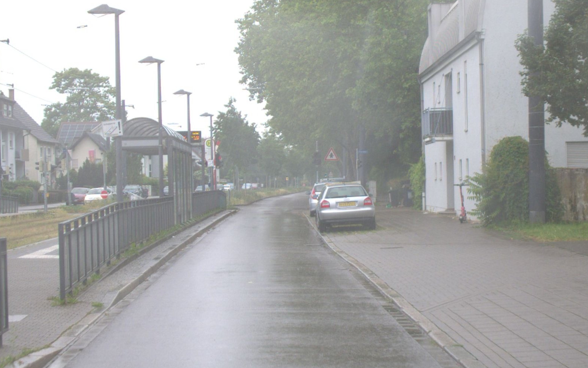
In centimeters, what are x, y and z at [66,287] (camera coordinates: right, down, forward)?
(-301, 136, 1691)

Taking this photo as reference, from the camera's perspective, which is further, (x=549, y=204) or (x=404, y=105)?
(x=404, y=105)

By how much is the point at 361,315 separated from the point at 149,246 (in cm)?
966

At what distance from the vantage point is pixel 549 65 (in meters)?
30.4

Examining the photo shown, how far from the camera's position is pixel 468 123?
145 feet

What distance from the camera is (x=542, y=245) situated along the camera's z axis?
26.2 metres

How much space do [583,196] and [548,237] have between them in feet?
18.8

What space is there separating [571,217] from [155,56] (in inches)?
459

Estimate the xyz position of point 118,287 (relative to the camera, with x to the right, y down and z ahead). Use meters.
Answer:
(-2.32, 1.36, 16.86)

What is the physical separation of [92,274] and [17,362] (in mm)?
7331

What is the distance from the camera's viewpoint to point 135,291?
55.5ft

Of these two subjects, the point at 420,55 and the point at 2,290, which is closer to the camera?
the point at 2,290

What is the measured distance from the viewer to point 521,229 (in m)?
31.8

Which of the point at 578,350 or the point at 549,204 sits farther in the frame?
the point at 549,204

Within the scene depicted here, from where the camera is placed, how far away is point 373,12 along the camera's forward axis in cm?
6127

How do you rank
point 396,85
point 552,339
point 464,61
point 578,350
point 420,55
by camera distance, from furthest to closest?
point 396,85 → point 420,55 → point 464,61 → point 552,339 → point 578,350

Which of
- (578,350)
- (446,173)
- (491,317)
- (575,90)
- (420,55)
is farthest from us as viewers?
(420,55)

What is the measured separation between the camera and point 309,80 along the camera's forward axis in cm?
6064

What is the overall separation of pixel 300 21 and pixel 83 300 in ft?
171

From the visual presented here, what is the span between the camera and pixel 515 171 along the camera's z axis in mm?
33768

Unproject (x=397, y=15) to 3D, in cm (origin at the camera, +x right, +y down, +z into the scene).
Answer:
(479, -768, 5910)

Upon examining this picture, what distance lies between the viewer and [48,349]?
11220mm

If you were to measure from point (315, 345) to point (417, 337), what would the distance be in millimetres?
1318
